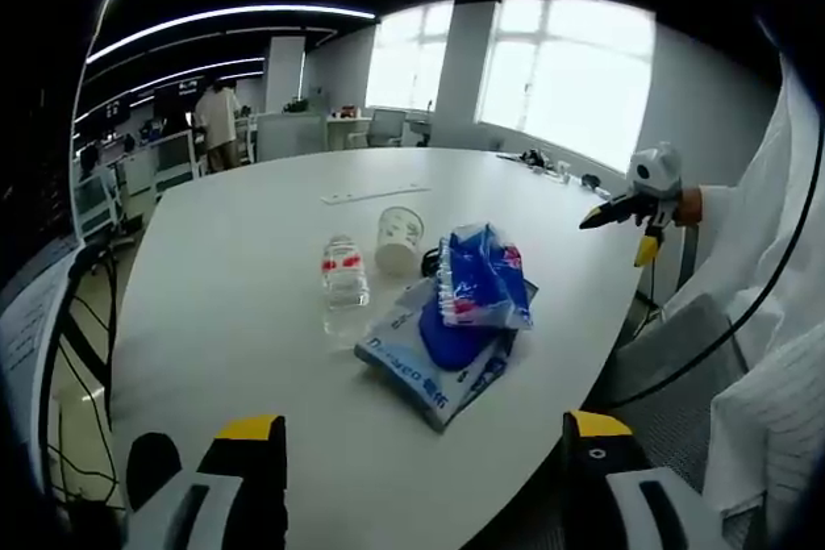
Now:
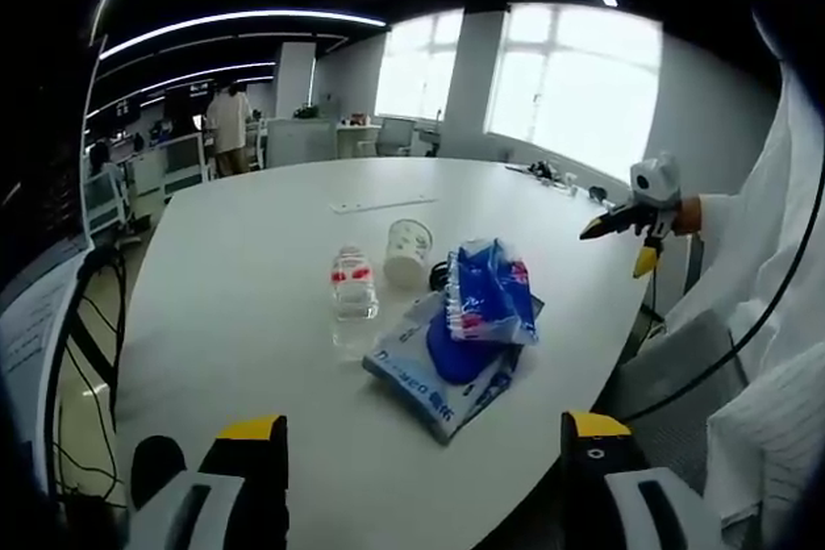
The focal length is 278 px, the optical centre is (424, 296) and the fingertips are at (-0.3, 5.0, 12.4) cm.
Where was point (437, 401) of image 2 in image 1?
[431, 388]
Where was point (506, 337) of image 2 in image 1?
[500, 322]
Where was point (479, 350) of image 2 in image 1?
[473, 335]
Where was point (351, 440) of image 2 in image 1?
[346, 430]
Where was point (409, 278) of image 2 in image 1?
[400, 264]
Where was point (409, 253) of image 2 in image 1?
[400, 240]
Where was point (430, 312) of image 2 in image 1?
[422, 298]
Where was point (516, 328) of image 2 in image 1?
[509, 312]
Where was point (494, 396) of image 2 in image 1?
[488, 382]
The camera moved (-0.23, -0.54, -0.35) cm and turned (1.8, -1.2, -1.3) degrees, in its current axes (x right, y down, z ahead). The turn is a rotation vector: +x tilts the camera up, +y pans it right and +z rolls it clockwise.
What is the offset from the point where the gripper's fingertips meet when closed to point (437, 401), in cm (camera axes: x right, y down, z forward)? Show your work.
In image 1: (431, 388)
Lens distortion: small
With the camera's turn undone = (431, 388) rotated by (-1.8, 1.2, 1.3) degrees = (435, 398)
Shift in y = 398 - 401 = -3 px, too small to triangulate
Estimated depth ≈ 23.1 cm
Right of the camera ≈ 1.1 cm
Down from the camera ≈ 9.3 cm
Offset = (right, down, depth) - fingertips = (1.1, 9.3, 23.1) - (-0.3, 5.0, 12.4) = (1.4, 4.3, 10.7) cm
Would the fingertips close on that exact spot? no
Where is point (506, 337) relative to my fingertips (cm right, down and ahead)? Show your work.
In image 1: (500, 322)
Lens distortion: small
With the camera's turn undone = (500, 322) rotated by (-1.8, 1.2, 1.3) degrees = (506, 333)
Shift in y = 333 - 337 = -4 px, too small to triangulate
Estimated depth ≈ 27.1 cm
Right of the camera ≈ 8.3 cm
Down from the camera ≈ 4.2 cm
Offset = (right, down, depth) - fingertips = (8.3, 4.2, 27.1) - (-0.3, 5.0, 12.4) = (8.6, -0.8, 14.7) cm
Would the fingertips close on that exact spot? no
